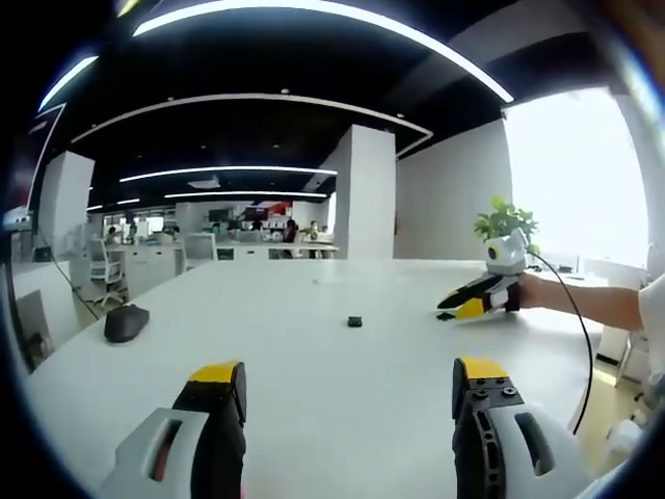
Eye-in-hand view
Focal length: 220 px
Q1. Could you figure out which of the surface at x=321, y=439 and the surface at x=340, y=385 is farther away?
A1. surface at x=340, y=385

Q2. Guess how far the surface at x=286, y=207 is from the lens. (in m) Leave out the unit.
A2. 5.08

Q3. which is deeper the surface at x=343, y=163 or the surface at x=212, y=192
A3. surface at x=212, y=192

